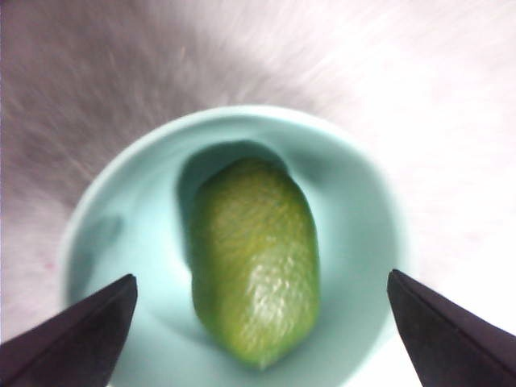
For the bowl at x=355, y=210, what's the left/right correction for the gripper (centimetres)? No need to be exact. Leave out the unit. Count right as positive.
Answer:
4
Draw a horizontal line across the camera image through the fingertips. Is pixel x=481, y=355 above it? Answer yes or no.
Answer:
no
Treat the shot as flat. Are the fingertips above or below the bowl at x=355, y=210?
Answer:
below
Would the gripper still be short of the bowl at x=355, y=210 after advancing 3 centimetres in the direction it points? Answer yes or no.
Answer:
yes
